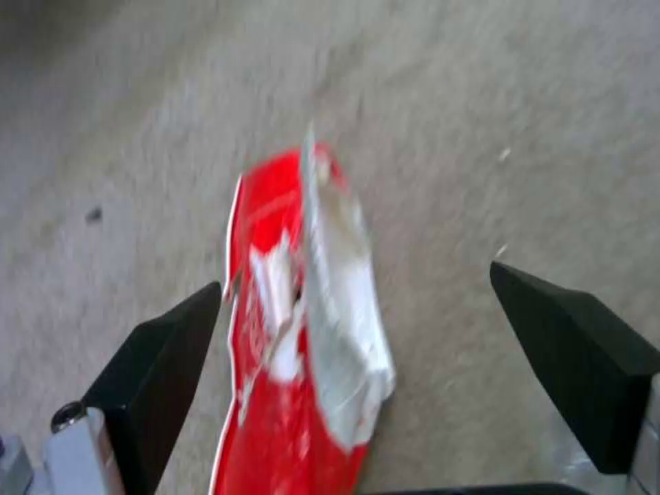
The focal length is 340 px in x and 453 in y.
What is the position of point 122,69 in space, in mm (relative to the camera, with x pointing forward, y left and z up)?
(292, 181, 113)

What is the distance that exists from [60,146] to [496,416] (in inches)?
12.96

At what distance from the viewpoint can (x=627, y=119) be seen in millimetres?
210

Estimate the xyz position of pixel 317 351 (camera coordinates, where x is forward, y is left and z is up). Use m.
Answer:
(0.115, 0.005, -0.027)

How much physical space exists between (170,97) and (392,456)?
253mm

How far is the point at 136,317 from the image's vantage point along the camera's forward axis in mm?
199

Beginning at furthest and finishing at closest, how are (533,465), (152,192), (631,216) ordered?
1. (152,192)
2. (631,216)
3. (533,465)

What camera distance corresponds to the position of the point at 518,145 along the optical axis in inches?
8.37

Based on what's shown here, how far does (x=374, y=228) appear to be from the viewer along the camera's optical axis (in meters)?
0.202

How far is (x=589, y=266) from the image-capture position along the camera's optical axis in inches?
7.00

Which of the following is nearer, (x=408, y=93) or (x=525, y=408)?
(x=525, y=408)

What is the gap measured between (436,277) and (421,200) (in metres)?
0.039

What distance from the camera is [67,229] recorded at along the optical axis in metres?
0.231

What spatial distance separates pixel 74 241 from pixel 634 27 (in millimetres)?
403

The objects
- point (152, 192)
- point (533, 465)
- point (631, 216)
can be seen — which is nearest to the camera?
point (533, 465)

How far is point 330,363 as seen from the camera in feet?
0.374

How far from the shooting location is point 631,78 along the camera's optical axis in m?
0.221

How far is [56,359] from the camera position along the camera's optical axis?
0.194 metres

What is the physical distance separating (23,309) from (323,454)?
0.212 meters

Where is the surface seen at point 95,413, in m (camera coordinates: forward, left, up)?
(0.067, 0.047, -0.025)

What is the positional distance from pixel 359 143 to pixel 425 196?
5.3cm

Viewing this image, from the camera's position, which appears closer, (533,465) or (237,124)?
(533,465)
